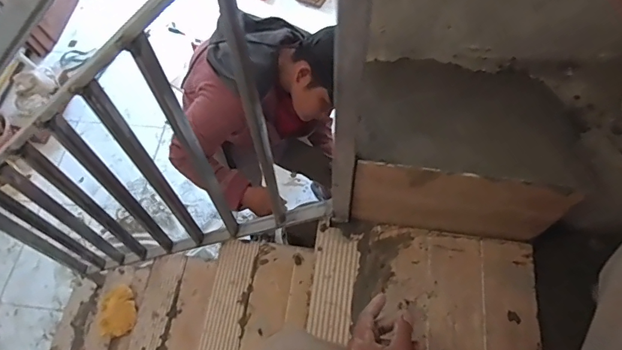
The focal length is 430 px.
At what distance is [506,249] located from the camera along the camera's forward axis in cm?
85.6

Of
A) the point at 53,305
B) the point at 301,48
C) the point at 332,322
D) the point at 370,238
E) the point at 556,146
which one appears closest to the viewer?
the point at 556,146

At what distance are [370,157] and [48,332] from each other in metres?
1.907

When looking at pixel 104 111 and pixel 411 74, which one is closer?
pixel 104 111

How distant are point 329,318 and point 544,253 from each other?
459mm

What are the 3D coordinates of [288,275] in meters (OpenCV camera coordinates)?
(-0.057, 0.255, 1.095)

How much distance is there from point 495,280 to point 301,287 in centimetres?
46.1

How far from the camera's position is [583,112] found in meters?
0.758

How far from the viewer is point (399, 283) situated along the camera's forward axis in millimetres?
838

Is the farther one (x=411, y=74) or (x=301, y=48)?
(x=301, y=48)

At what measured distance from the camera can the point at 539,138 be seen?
0.714m

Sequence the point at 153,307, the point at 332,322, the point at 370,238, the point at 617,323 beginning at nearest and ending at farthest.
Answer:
the point at 617,323
the point at 332,322
the point at 370,238
the point at 153,307

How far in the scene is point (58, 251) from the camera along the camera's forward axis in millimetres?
1430

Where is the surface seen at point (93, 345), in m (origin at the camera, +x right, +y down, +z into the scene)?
(-0.729, 0.572, 1.455)

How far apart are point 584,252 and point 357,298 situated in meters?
0.471

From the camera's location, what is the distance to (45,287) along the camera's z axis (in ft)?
6.714

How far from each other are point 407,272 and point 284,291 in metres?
0.359

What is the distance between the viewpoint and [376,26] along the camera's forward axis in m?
0.778

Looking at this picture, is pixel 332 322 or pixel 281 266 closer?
pixel 332 322

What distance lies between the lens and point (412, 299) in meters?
0.823

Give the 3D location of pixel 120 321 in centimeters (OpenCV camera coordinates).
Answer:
(-63.9, 49.1, 145.4)

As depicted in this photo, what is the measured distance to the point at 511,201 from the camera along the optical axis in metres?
0.704

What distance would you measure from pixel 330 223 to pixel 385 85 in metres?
0.328
